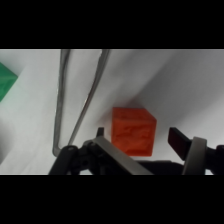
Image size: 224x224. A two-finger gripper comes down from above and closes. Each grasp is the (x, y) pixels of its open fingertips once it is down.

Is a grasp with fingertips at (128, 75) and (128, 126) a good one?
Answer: No

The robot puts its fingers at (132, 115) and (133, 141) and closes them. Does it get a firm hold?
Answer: No

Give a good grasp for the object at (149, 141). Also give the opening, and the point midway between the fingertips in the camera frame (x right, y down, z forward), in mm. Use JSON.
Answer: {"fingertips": [[103, 131], [157, 130]], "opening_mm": 85, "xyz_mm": [28, 27, 189]}

